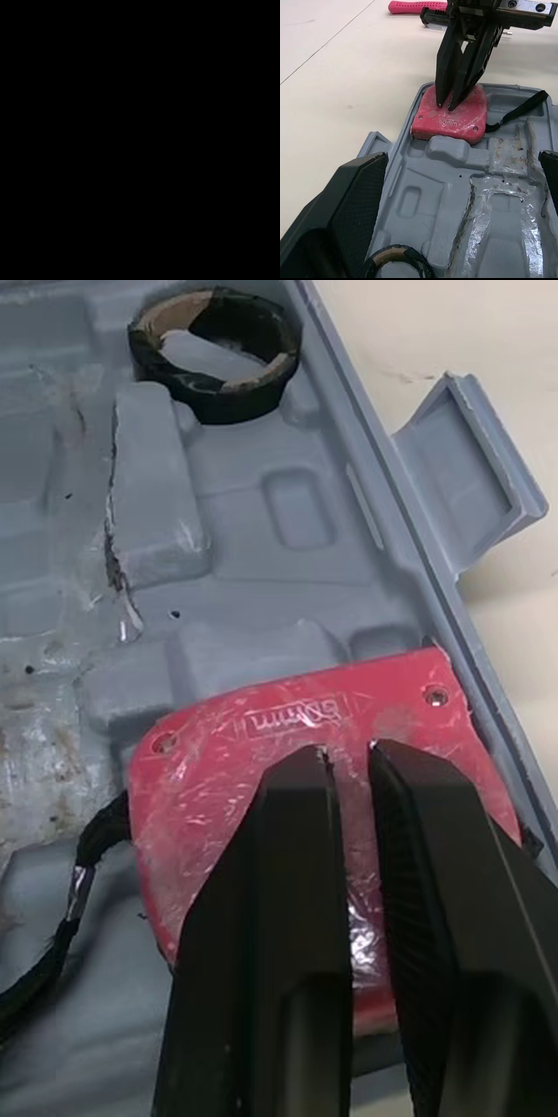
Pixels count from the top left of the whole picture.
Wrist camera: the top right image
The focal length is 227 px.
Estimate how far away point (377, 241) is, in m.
0.139
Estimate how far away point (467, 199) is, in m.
0.156
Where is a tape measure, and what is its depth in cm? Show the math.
Pixel: (450, 119)
Opposite edges: (418, 108), (487, 116)
Span in pixels = sqrt((487 - 418)**2 + (116 - 108)**2) = 69 px
Actual span ~ 5.9 cm
Depth = focal length * actual span / span in pixels = 227 * 5.9 / 69 = 19.4 cm
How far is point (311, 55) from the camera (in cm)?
34.8
